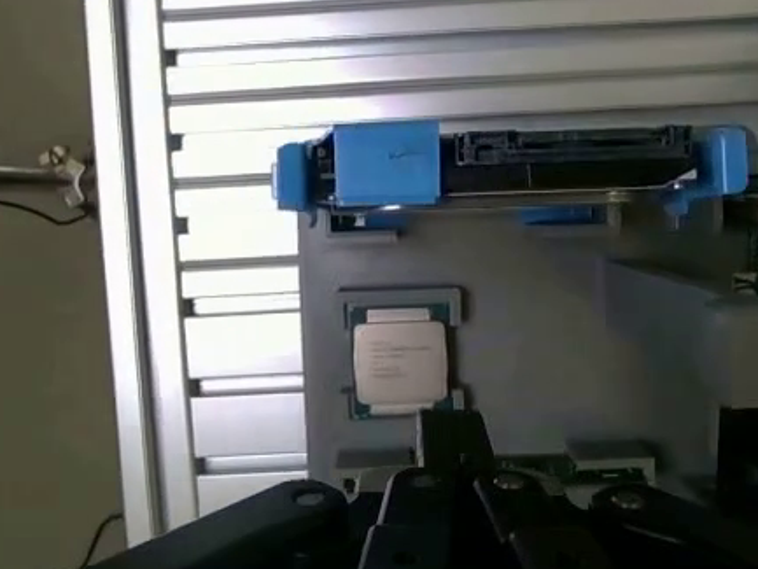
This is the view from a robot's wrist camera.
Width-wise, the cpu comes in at 4.2 centimetres.
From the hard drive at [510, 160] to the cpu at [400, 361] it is 15.8 centimetres.
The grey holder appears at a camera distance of 32.3 centimetres.
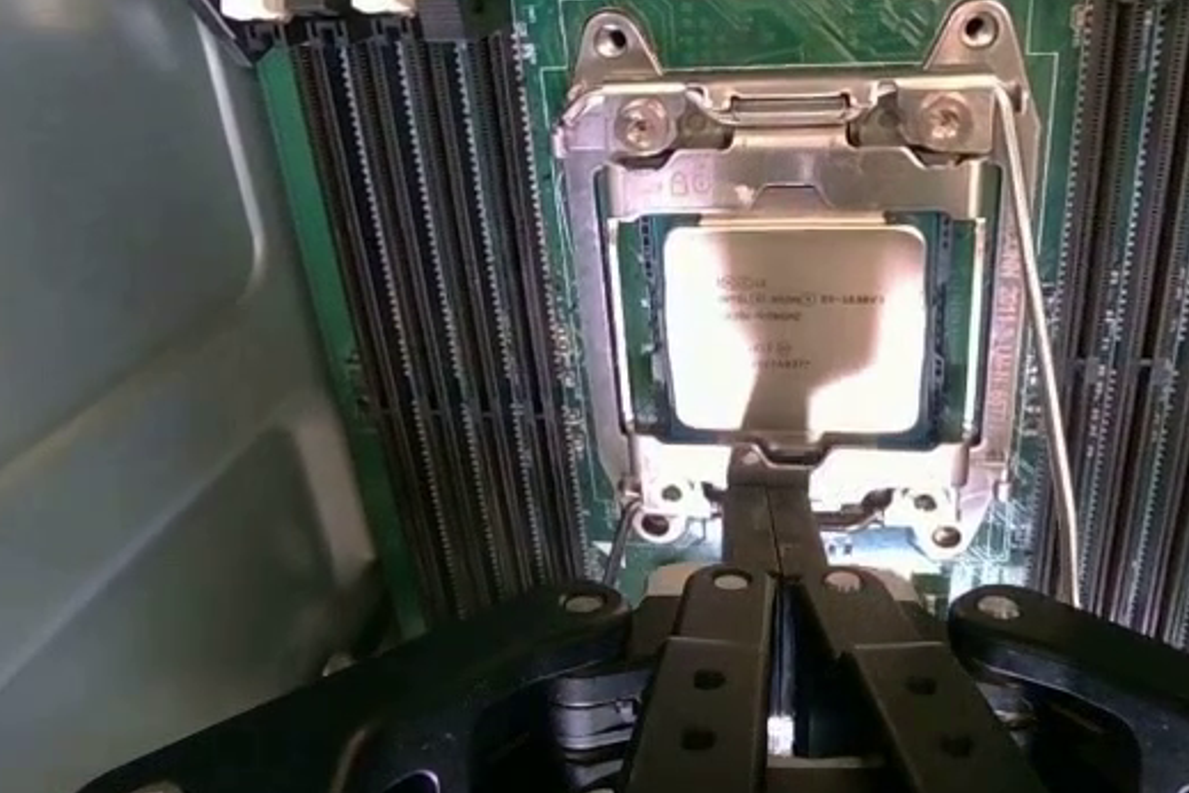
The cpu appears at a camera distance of 15.0 centimetres.
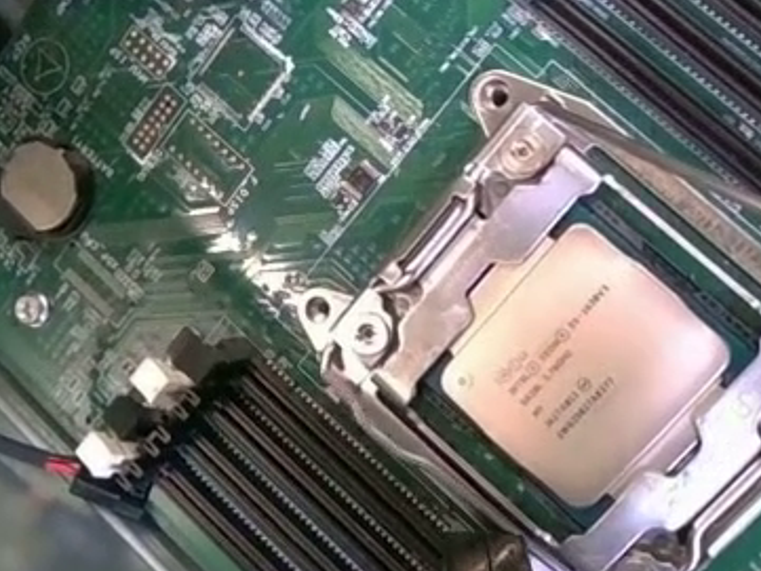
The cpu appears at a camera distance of 15.4 centimetres.
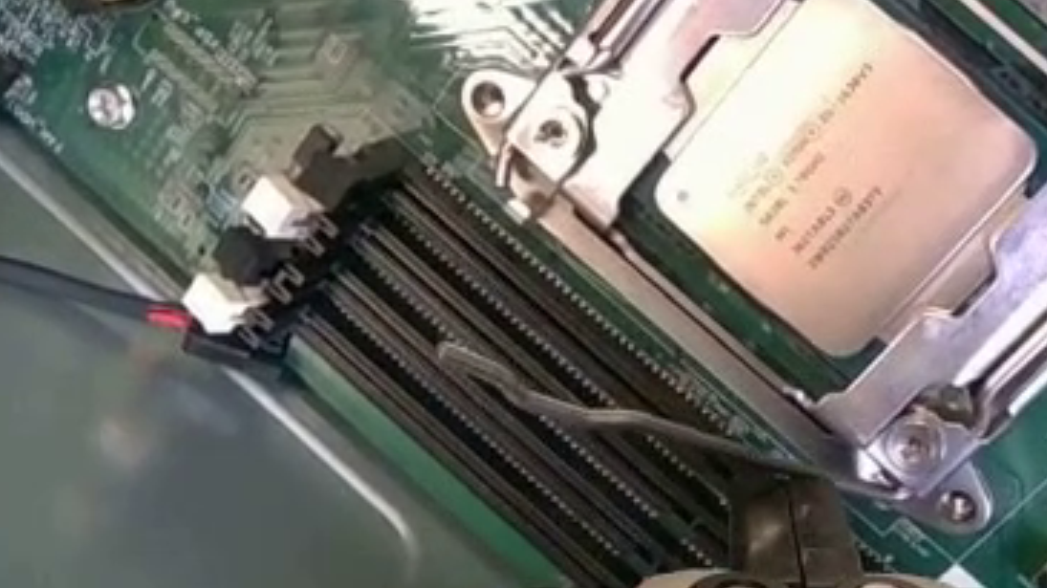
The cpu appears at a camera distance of 15.7 centimetres.
